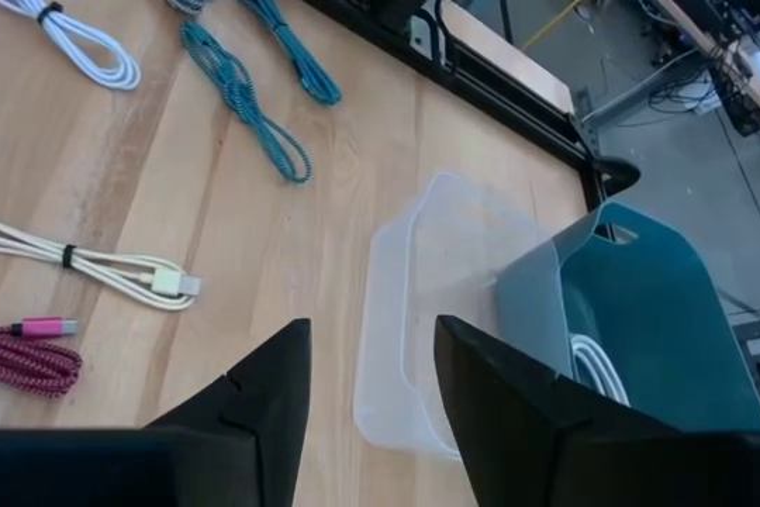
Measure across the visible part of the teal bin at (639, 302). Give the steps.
Actual size ≈ 15.2 cm
Edge pixels: (620, 379), (686, 242)
Size in the image = sqrt((686 - 620)^2 + (379 - 242)^2) = 152 px
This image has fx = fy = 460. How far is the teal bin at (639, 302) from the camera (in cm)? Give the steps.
Distance from the camera = focal length * actual size / size in the image = 460 * 15.2 / 152 = 46.0 cm
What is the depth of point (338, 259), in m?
0.36
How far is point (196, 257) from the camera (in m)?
0.30
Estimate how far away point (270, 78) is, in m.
0.40
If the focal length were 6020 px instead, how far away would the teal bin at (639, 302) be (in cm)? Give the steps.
Distance from the camera = focal length * actual size / size in the image = 6020 * 15.2 / 152 = 602.0 cm
